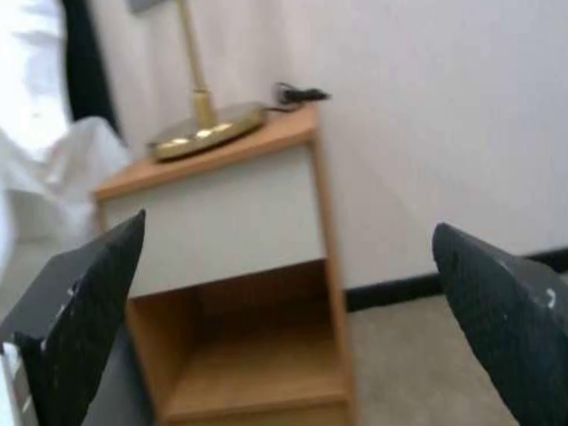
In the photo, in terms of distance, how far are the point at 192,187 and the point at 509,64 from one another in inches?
27.30

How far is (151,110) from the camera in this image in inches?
36.71

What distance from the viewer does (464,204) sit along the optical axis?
3.030ft

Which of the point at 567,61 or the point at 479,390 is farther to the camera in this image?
the point at 567,61

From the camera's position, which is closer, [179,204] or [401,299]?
[179,204]

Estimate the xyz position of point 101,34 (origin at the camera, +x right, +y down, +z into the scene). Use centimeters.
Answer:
(-44.4, -32.5, 89.4)

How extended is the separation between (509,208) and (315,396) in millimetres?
576

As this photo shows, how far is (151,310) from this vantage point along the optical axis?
0.749m

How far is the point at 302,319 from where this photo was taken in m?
0.917

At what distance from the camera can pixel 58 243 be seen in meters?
0.522

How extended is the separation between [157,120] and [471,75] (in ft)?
2.396

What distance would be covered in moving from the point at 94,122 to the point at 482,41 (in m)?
0.877

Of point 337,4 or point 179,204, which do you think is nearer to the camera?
point 179,204

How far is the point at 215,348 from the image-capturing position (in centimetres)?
89.5

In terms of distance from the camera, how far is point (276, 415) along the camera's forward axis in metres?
0.739

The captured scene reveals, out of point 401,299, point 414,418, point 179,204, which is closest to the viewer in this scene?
point 179,204

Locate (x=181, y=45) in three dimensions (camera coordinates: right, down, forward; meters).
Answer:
(-0.245, -0.297, 0.887)

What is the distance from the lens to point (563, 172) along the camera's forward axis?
0.878m

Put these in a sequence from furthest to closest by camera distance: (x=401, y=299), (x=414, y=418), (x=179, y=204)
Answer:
(x=401, y=299) > (x=414, y=418) > (x=179, y=204)

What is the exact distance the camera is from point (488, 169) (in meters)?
0.895

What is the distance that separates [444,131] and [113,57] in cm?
79.8

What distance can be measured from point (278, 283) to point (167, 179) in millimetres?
473

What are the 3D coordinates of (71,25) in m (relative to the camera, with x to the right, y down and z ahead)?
(-0.497, -0.329, 0.856)
